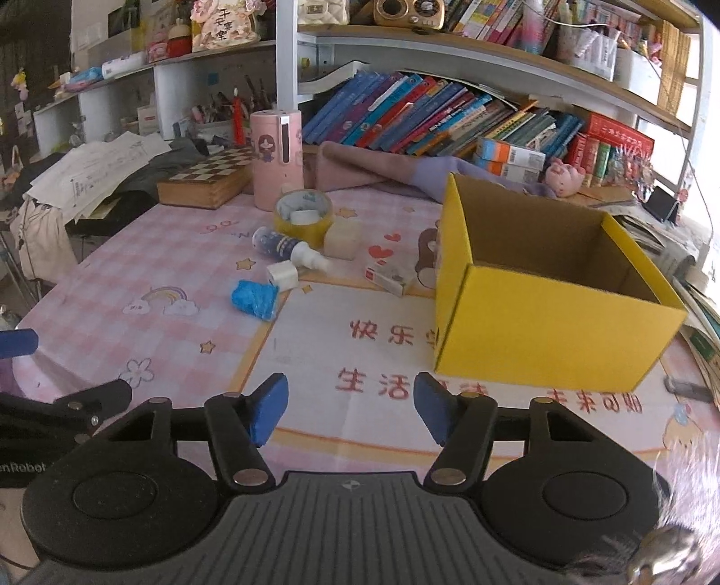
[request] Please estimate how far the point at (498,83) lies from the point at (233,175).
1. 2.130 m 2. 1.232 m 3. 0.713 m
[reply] 3
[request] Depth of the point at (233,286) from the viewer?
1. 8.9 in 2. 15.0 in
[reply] 2
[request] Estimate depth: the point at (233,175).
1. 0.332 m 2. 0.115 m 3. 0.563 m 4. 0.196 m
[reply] 3
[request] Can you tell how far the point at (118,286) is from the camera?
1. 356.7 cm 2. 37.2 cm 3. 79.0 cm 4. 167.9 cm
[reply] 2
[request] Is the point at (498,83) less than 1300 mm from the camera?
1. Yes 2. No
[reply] 1
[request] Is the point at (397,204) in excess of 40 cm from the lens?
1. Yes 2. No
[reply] 1
